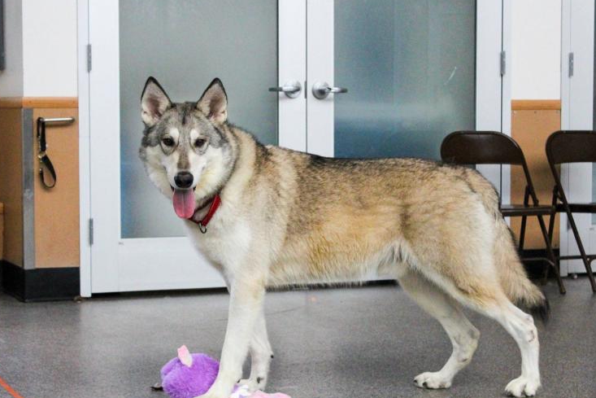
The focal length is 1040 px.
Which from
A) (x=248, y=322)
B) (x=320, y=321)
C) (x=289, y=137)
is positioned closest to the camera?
(x=248, y=322)

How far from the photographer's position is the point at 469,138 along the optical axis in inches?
251

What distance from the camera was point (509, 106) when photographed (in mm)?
6694

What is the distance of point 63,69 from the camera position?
585 cm

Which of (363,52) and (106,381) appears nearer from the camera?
(106,381)

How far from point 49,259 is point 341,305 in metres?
1.68

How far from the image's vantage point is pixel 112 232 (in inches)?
234

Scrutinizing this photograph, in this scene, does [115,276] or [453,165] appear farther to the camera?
[115,276]

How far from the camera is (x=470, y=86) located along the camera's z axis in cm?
669

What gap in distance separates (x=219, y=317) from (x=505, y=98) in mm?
2528

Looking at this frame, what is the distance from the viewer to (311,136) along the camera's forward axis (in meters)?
6.30

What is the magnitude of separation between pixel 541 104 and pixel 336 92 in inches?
56.5

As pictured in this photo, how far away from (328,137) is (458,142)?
80 centimetres

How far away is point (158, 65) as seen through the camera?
607 cm

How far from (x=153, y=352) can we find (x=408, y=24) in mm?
3034

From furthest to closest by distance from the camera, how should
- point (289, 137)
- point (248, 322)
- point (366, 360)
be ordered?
point (289, 137) → point (366, 360) → point (248, 322)

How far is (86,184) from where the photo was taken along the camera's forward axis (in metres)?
5.90

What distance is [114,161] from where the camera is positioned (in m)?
5.93

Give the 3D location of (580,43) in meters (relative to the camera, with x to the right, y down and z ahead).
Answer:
(1.86, -1.02, 6.83)

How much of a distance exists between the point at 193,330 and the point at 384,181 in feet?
5.33

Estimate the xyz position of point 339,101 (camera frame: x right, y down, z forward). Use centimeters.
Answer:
(26, -60, 638)

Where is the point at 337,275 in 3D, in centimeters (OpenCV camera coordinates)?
(15, 28, 381)

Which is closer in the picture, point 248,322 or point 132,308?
point 248,322
